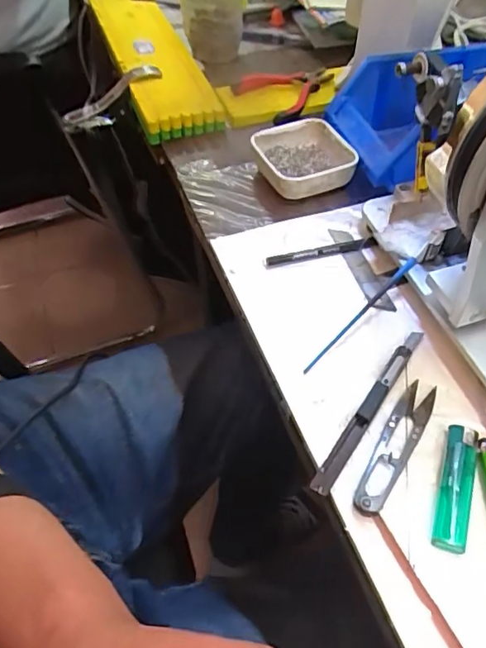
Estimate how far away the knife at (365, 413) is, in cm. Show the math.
Edge pixels: (414, 332), (316, 493)
Real size across the line of sight ≈ 12.5 cm
Size in pixels = √((414 - 316)² + (493 - 332)²) = 188 px
Focal length ≈ 540 px
Depth = focal length · real size / size in pixels = 540 · 12.5 / 188 = 35.9 cm
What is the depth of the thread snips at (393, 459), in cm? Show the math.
Edge pixels: (434, 386), (366, 515)
Real size across the line of sight ≈ 9.2 cm
Size in pixels = √((434 - 366)² + (515 - 386)²) = 146 px
Depth = focal length · real size / size in pixels = 540 · 9.2 / 146 = 34.0 cm
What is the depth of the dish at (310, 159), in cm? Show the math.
Edge pixels: (258, 171), (349, 144)
Real size across the line of sight ≈ 9.0 cm
Size in pixels = √((349 - 258)² + (171 - 144)²) = 95 px
Depth = focal length · real size / size in pixels = 540 · 9.0 / 95 = 51.2 cm
